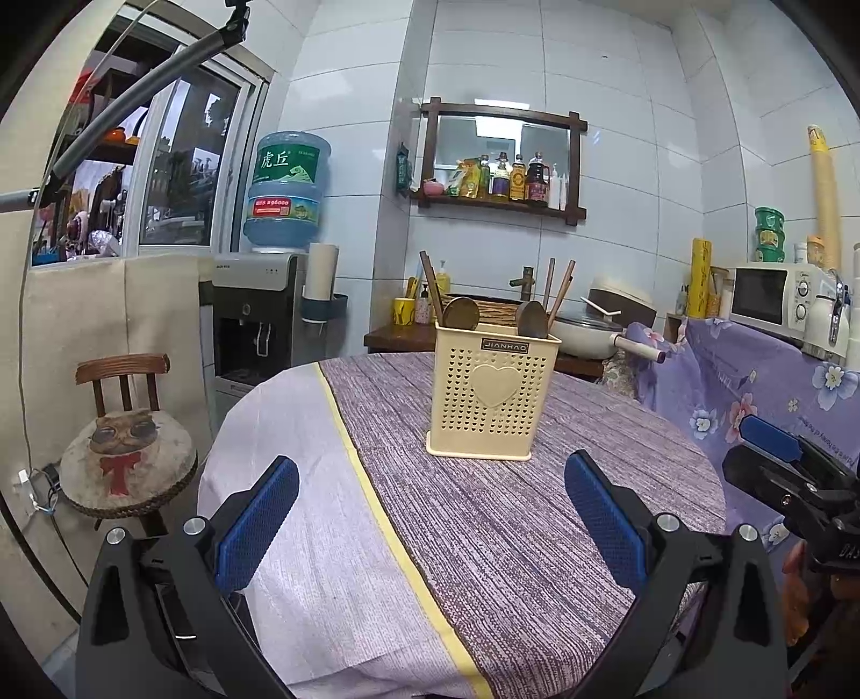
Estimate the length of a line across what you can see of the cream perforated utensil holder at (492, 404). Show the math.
Physical size ~ 12.9 cm
Edges: (433, 387), (545, 396)
Apparent size = sqrt((545 - 433)**2 + (396 - 387)**2) = 112 px
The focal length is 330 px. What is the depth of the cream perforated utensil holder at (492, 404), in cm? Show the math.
Depth = focal length * physical size / apparent size = 330 * 12.9 / 112 = 38.0 cm
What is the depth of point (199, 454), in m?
0.888
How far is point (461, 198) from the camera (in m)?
1.241
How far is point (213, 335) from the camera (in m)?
0.914
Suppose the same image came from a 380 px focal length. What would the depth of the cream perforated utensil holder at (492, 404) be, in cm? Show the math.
Depth = focal length * physical size / apparent size = 380 * 12.9 / 112 = 43.8 cm
